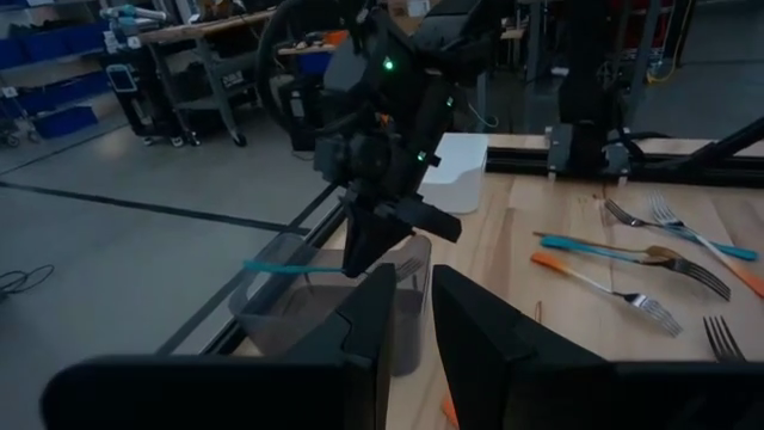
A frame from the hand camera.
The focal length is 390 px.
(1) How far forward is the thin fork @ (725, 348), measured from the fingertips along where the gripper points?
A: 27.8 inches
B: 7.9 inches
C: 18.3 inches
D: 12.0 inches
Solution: B: 7.9 inches
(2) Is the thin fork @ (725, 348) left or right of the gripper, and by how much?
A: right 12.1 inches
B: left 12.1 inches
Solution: A: right 12.1 inches
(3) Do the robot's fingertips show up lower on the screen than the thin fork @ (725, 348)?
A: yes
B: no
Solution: B: no
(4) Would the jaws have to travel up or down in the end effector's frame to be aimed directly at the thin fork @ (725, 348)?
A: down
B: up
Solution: A: down
